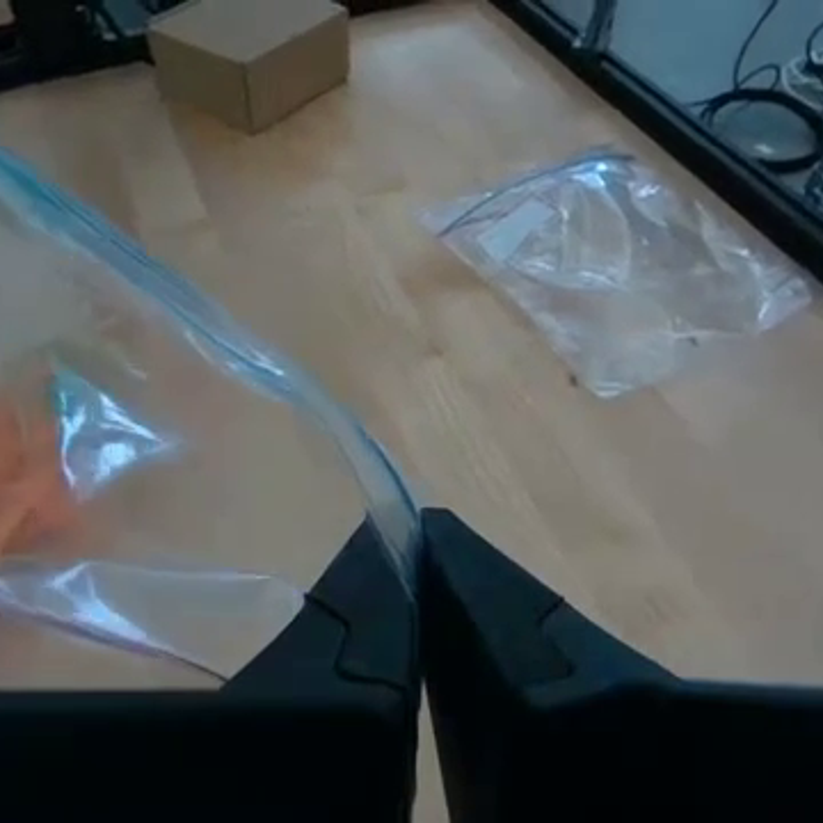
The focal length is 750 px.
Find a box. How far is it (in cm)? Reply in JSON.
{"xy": [250, 56], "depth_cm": 49.2}
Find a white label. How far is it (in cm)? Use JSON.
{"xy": [499, 241], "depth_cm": 42.3}
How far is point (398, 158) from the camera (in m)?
0.496
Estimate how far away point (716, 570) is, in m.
0.300
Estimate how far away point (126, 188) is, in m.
0.491
